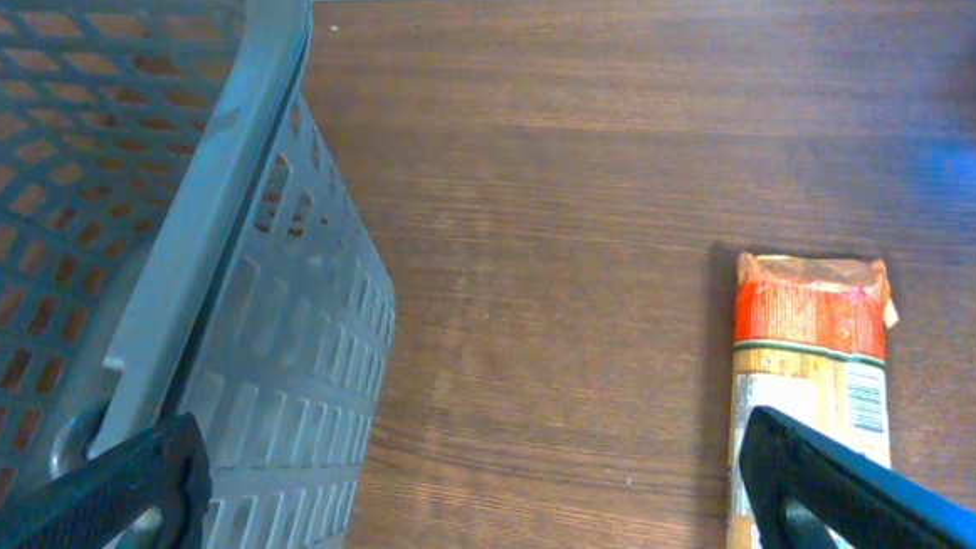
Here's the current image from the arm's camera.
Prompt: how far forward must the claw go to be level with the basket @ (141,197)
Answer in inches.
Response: ~12.1 in

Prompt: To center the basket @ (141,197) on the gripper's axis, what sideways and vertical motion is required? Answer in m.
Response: left by 0.250 m, down by 0.071 m

